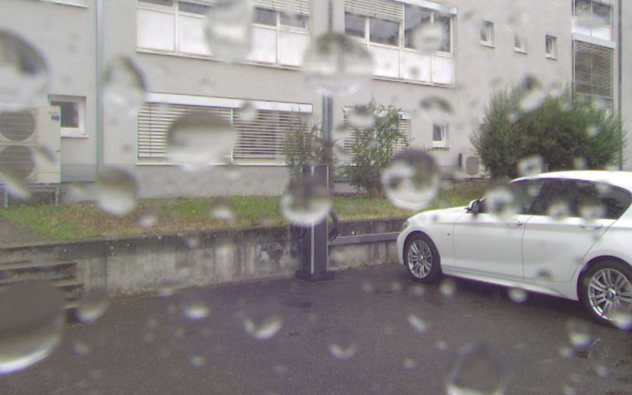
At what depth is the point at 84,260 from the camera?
22.9 ft

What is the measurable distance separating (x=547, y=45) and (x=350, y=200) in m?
11.7

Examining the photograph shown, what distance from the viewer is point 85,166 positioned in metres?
12.3

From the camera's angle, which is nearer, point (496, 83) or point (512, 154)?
point (512, 154)

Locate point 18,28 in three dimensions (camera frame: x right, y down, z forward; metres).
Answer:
(-5.30, -2.92, 11.53)

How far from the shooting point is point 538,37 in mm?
20309

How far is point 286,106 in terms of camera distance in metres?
14.8

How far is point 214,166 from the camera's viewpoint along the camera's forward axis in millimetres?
13798

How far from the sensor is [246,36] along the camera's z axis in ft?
47.0

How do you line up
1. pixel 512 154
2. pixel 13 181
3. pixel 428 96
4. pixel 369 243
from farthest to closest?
pixel 428 96 > pixel 512 154 > pixel 13 181 > pixel 369 243

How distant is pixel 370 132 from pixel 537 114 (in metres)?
3.76

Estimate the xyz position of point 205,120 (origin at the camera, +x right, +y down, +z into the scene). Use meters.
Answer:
(-2.36, -1.60, 13.72)

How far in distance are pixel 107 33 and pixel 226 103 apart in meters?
2.80

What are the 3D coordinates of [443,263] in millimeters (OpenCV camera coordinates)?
(1577, 781, 7651)

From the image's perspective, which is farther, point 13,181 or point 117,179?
point 117,179

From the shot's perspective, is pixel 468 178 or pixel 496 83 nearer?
pixel 468 178

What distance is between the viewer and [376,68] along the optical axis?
16558 mm

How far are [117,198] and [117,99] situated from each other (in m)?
1.87

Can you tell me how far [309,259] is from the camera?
824 centimetres

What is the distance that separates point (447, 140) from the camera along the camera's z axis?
18093mm

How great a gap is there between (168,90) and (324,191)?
6259 millimetres

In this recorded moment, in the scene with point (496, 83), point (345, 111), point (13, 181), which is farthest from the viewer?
point (496, 83)

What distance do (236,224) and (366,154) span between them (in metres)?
5.71
